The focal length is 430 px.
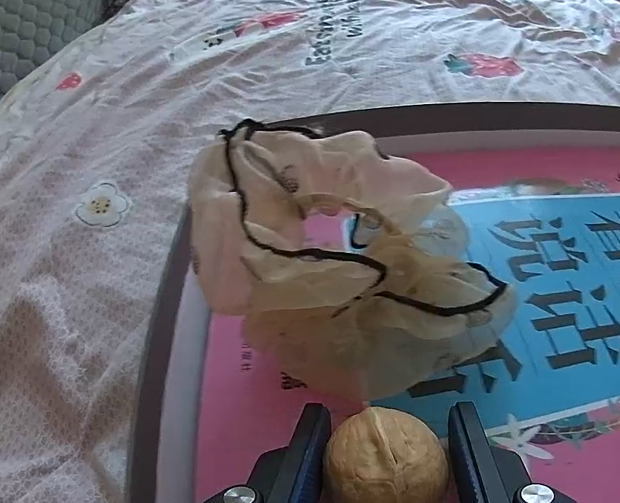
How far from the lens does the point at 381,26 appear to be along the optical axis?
16.08 inches

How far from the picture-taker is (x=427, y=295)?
0.121 meters

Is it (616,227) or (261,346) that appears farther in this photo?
(616,227)

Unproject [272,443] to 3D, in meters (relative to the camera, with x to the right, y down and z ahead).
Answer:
(-0.013, 0.059, 0.124)

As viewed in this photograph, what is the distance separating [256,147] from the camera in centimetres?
14.4

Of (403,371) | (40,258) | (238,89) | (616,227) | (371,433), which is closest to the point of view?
(371,433)

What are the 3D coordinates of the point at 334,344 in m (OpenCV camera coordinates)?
(0.007, 0.026, 0.119)

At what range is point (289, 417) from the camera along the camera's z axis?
0.130 m

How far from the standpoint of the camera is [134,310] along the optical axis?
18.0 cm

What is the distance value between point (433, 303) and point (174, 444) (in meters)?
0.091

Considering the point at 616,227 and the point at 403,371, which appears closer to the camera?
the point at 403,371

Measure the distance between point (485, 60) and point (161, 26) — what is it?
446 mm

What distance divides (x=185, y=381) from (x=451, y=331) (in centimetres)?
9.0

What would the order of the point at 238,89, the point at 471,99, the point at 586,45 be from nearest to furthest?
the point at 471,99 < the point at 238,89 < the point at 586,45

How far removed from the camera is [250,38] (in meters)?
0.416

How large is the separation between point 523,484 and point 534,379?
6.0 centimetres

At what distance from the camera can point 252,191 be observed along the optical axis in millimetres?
131

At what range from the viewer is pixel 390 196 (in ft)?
0.468

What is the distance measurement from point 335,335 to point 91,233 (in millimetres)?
165

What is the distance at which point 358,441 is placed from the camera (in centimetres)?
9.4

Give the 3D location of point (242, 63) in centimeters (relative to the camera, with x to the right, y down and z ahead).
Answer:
(-6.9, -17.4, 36.6)

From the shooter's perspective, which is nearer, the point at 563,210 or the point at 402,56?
the point at 563,210

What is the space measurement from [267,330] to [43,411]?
121 millimetres
